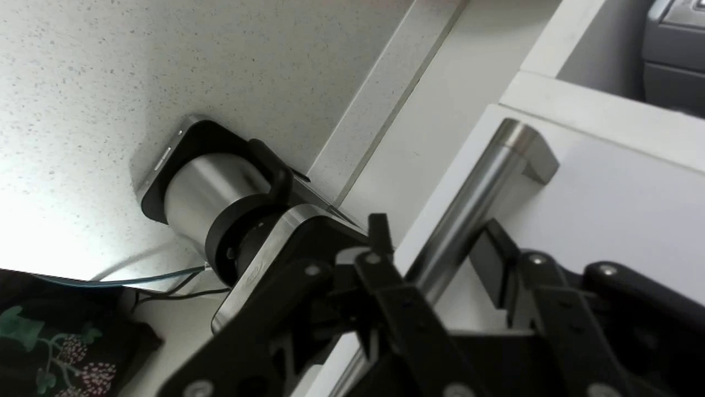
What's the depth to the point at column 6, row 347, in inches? Roughly 34.6 in from the viewpoint.
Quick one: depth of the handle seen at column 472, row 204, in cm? Around 15.3 cm.
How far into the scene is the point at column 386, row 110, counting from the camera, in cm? That's 73.3 cm.
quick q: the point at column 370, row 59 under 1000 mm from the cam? yes
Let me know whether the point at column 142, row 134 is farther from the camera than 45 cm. yes
